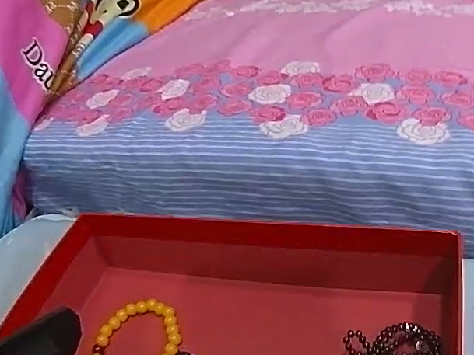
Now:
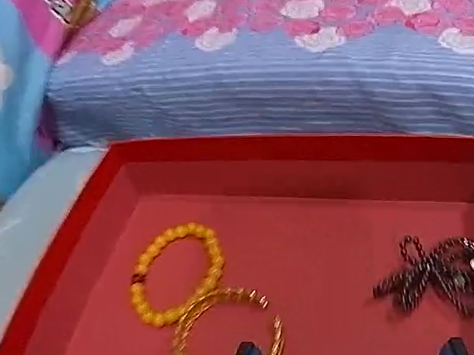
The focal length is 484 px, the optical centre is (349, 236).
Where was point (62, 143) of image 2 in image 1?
[35, 208]
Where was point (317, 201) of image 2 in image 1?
[271, 286]
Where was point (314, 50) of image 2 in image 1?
[276, 137]
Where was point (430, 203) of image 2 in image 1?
[380, 292]
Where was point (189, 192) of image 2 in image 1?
[150, 269]
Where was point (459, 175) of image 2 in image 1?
[407, 265]
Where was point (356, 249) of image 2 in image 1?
[305, 335]
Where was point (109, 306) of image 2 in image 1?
out of view
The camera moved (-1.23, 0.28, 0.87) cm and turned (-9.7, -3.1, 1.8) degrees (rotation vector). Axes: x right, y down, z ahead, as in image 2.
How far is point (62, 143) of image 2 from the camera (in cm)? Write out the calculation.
Match in image 1: (35, 208)
Lens distortion: too large to triangulate
Estimated depth ≈ 43.2 cm
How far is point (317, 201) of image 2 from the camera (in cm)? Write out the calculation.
Match in image 1: (271, 286)
Lens distortion: small
Without the rotation = (271, 286) rotated by (9.7, 3.1, -1.8) degrees = (298, 206)
Parallax in x = 298 - 317 = -19 px
Pixels from centre = 298 - 349 = -51 px
Depth = (focal length × move right - pixels from centre × move ahead) / parallax = (484 × (-1.23) - (-51) × 0.87) / (-19) = (-595.32 - (-44.37)) / (-19) = -550.95 / (-19) = 29.0 cm
